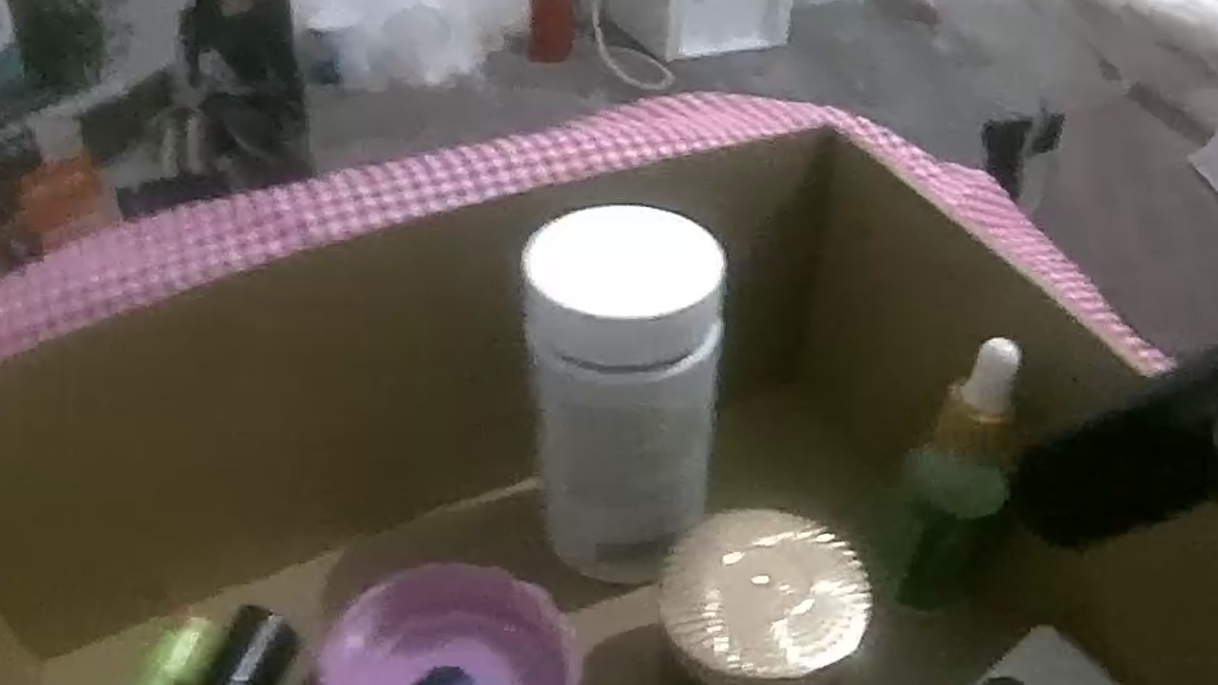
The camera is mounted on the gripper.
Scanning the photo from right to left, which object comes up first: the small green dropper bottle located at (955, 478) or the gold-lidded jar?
The small green dropper bottle
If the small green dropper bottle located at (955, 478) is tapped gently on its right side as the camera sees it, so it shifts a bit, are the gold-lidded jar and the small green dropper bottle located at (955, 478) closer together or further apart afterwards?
Closer together
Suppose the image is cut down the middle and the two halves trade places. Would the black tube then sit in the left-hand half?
No
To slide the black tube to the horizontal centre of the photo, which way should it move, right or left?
Right
